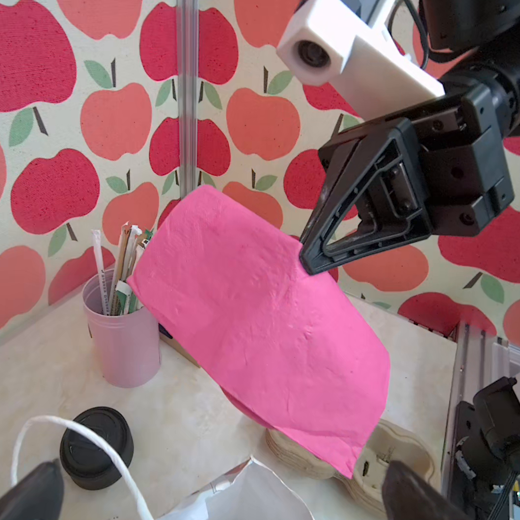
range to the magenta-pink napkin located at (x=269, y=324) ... 19.5 cm
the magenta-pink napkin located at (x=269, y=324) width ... 9.3 cm
